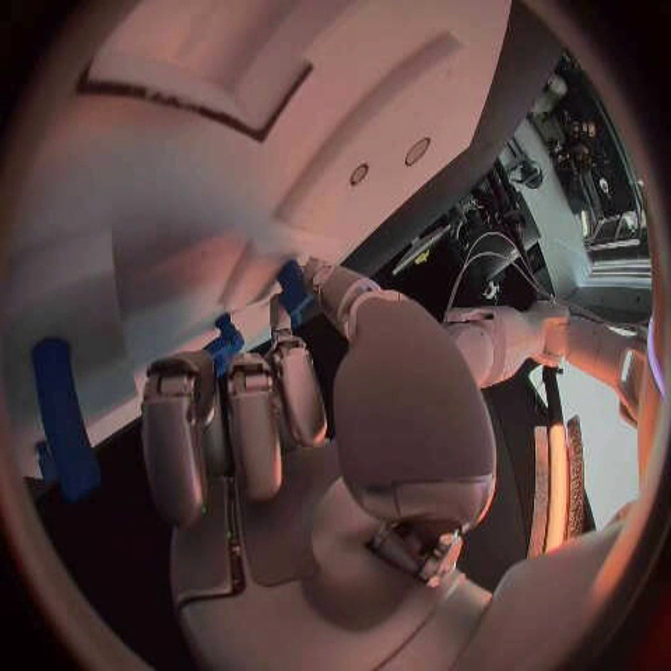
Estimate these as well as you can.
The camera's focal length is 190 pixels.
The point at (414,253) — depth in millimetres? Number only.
1342
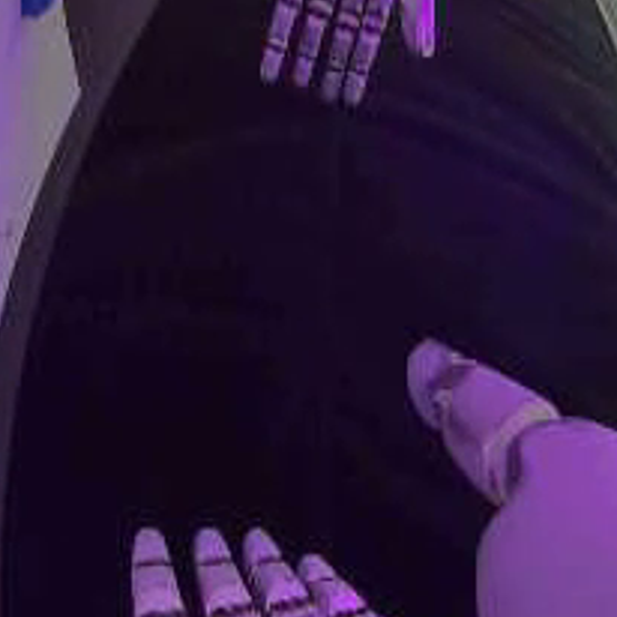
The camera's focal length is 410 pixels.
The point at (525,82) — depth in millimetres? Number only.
1078
